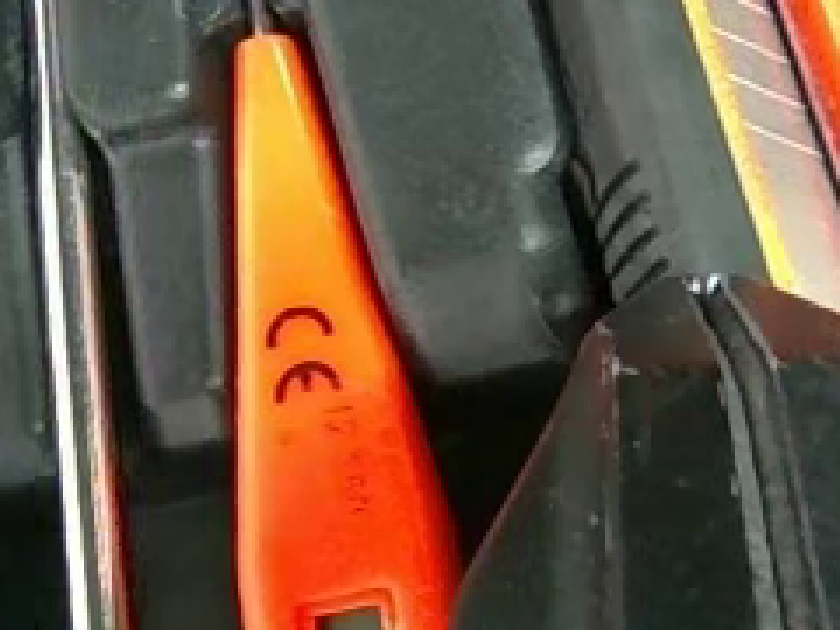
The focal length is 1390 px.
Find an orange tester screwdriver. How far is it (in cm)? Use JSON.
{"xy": [327, 530], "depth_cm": 10.5}
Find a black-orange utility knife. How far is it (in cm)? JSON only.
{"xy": [666, 8], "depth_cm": 11.2}
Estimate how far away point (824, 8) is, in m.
0.115
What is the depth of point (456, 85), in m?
0.115
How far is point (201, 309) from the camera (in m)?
0.116
